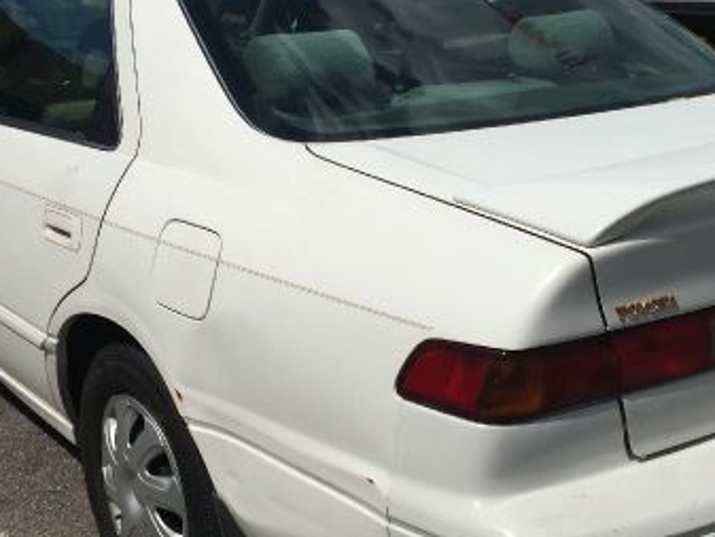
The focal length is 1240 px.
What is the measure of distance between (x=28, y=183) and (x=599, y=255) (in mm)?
1668

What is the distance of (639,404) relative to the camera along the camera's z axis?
6.77 feet

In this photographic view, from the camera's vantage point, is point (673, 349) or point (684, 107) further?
point (684, 107)

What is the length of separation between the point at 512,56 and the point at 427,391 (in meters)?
1.24

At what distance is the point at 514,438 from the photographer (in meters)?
1.96

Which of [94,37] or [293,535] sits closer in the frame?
[293,535]

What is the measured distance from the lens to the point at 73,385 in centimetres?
314

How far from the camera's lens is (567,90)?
9.45 feet

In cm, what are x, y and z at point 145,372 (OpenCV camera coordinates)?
(-45, 22, 268)

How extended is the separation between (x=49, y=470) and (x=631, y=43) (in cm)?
209

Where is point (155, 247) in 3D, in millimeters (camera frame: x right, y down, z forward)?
(-416, -44, 2584)

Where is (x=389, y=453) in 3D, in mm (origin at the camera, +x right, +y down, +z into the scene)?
(54, 308, 2071)

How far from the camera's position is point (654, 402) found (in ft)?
6.81

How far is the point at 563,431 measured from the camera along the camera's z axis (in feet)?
6.55

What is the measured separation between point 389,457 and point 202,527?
2.24 ft

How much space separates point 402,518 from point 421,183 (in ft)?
1.98

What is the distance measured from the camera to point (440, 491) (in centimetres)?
200

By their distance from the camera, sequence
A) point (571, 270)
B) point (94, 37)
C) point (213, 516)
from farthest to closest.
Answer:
point (94, 37) → point (213, 516) → point (571, 270)

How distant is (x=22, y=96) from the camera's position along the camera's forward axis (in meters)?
3.37

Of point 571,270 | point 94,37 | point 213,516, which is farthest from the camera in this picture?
point 94,37

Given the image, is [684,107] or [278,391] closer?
[278,391]

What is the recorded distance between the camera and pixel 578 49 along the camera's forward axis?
3.09 metres

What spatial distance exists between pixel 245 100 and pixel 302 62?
18 cm
